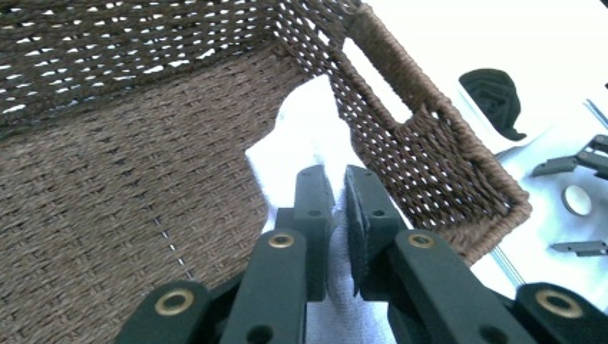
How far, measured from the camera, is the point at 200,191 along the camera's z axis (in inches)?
10.17

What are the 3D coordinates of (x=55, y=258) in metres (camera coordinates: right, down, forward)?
(-0.176, 0.061, 0.218)

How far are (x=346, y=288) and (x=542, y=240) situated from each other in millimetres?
340

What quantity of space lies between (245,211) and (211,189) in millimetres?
34

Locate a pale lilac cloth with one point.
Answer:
[301,146]

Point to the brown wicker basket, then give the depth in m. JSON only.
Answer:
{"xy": [108, 215], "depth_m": 0.235}

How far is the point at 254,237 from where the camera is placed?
0.839 feet

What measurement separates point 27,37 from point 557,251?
1.619 ft

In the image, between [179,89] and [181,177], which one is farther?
[179,89]

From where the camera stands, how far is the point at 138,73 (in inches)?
10.77

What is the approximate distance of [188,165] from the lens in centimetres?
26.3

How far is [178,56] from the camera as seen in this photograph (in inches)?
11.11

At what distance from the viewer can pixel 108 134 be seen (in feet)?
0.84

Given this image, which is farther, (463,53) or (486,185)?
(463,53)

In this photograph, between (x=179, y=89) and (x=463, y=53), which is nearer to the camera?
(x=179, y=89)

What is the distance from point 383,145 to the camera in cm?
27.1

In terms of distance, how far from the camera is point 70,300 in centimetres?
21.2

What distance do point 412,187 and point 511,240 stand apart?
5.72 inches

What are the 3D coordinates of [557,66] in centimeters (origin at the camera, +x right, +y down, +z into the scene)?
(33.7, -14.1, 41.2)
